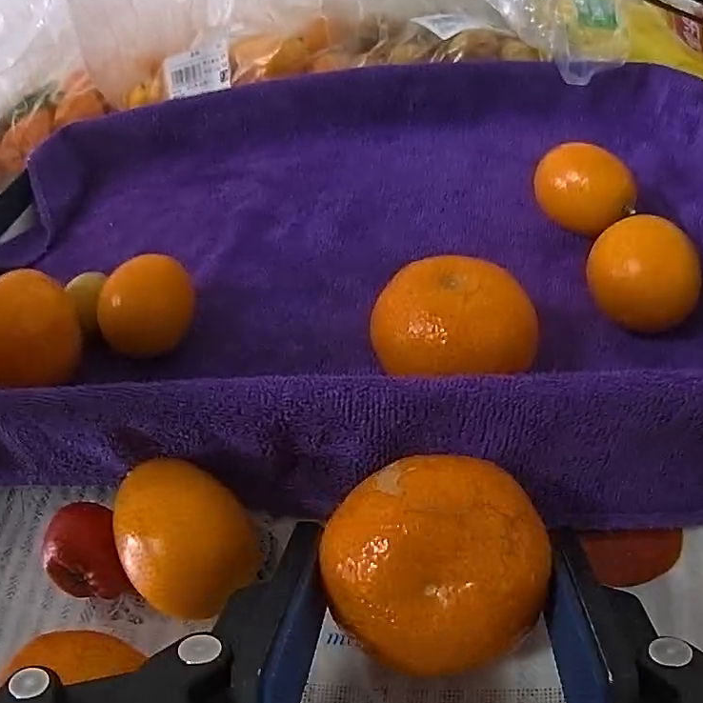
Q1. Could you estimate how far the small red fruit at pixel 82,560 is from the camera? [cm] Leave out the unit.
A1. 11.6

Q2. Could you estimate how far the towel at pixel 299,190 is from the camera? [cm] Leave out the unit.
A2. 23.6

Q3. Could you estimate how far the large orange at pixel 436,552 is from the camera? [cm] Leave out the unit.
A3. 9.4

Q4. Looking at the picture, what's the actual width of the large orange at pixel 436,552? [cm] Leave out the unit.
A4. 3.9

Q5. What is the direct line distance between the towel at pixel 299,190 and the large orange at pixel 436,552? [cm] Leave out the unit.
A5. 19.0

